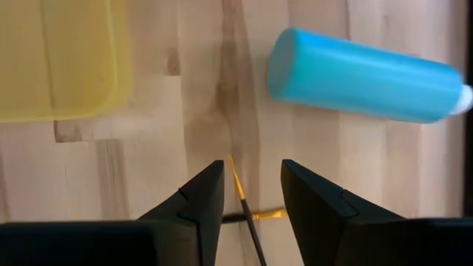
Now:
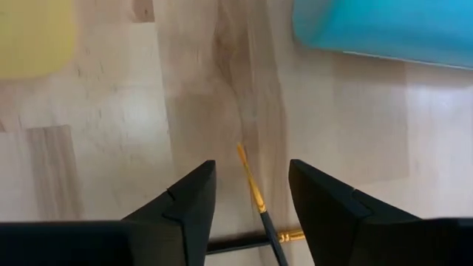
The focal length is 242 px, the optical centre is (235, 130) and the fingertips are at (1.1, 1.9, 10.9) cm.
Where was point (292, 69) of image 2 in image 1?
[266, 108]
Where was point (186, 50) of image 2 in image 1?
[198, 94]
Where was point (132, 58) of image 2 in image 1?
[164, 97]
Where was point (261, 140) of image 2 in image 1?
[243, 152]
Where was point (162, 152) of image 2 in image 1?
[180, 157]
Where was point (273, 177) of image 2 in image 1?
[250, 176]
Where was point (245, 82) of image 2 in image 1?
[235, 115]
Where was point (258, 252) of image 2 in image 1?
[238, 227]
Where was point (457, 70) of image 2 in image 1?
[372, 116]
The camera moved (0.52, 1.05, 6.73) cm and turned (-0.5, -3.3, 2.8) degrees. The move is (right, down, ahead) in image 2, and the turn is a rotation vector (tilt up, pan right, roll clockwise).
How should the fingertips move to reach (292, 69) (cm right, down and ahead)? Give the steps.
Match in image 1: (266, 108)
Lens distortion: small
With the camera's turn undone = (266, 108) rotated by (0.5, 3.3, -2.8) degrees = (279, 104)
Parallax in y = 104 - 69 = 35 px
Pixels from centre = 104 - 130 = -26 px
Depth = (focal length * move down - pixels from centre * move ahead) / parallax = (242 * 1.05 - (-26) * 6.73) / 35 = (254.1 - (-174.98)) / 35 = 429.08 / 35 = 12.3 cm
Right of the camera = (x - centre x) * depth / focal length = (292 - 235) * 12.3 / 242 = 2.9 cm
Down from the camera = (y - centre y) * depth / focal length = (69 - 130) * 12.3 / 242 = -3.1 cm
From the fingertips = (right, down, depth) - fingertips = (2.9, -3.1, 12.3) - (1.1, 1.9, 10.9) = (1.8, -5.0, 1.4) cm
Between the fingers? no
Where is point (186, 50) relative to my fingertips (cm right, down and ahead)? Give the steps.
Match in image 1: (198, 94)
Lens distortion: small
With the camera's turn undone = (198, 94) rotated by (0.5, 3.3, -2.8) degrees = (210, 94)
Parallax in y = 94 - 50 = 44 px
Pixels from centre = 94 - 130 = -36 px
Depth = (focal length * move down - pixels from centre * move ahead) / parallax = (242 * 1.05 - (-36) * 6.73) / 44 = (254.1 - (-242.28)) / 44 = 496.38 / 44 = 11.3 cm
Right of the camera = (x - centre x) * depth / focal length = (186 - 235) * 11.3 / 242 = -2.3 cm
Down from the camera = (y - centre y) * depth / focal length = (50 - 130) * 11.3 / 242 = -3.7 cm
From the fingertips = (right, down, depth) - fingertips = (-2.3, -3.7, 11.3) - (1.1, 1.9, 10.9) = (-3.4, -5.6, 0.4) cm
Between the fingers? no
